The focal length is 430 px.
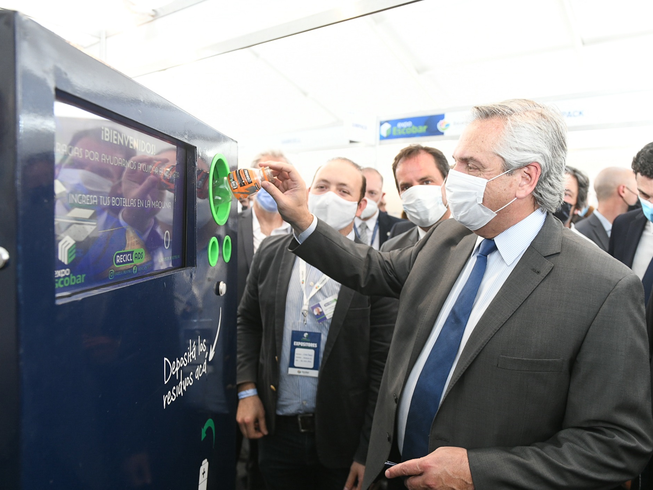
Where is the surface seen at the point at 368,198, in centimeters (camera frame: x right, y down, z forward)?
(42, -47, 435)

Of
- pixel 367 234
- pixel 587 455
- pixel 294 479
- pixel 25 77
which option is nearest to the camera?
pixel 25 77

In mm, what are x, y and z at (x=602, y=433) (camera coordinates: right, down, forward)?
(631, 431, 995)

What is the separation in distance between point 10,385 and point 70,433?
0.45 ft

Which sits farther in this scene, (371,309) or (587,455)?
(371,309)

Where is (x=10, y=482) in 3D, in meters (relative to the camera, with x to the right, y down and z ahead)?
(-0.40, 0.30, 0.55)

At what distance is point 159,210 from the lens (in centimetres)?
89

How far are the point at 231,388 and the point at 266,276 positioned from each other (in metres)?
0.64

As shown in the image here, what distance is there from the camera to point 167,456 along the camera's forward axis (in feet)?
2.98

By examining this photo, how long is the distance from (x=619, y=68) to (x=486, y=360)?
683 cm

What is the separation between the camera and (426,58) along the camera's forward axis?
670cm

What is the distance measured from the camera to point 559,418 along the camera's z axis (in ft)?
3.51

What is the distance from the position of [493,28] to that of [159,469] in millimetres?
6333

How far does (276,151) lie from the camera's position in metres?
3.20

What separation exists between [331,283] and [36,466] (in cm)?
128

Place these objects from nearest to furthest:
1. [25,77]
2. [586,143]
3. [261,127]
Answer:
[25,77]
[586,143]
[261,127]

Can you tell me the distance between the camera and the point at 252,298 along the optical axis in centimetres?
191

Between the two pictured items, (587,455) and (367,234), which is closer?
(587,455)

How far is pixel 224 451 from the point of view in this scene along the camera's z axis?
1.23 meters

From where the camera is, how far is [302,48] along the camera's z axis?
6707 mm

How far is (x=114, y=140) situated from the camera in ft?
2.38

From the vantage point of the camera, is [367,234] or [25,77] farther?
[367,234]

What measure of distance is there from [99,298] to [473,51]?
681 centimetres
